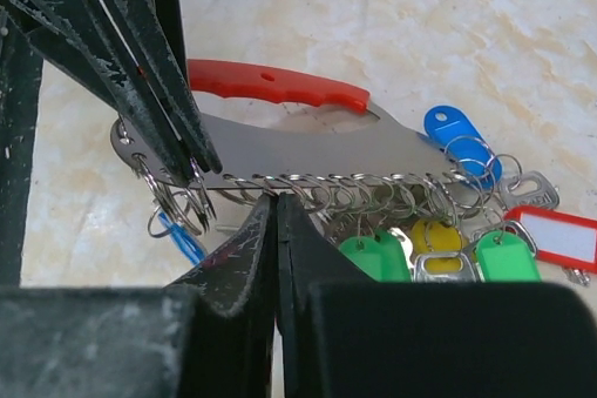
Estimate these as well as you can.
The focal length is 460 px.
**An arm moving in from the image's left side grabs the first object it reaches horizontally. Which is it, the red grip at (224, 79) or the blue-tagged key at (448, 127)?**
the red grip

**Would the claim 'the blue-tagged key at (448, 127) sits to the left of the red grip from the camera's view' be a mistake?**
yes

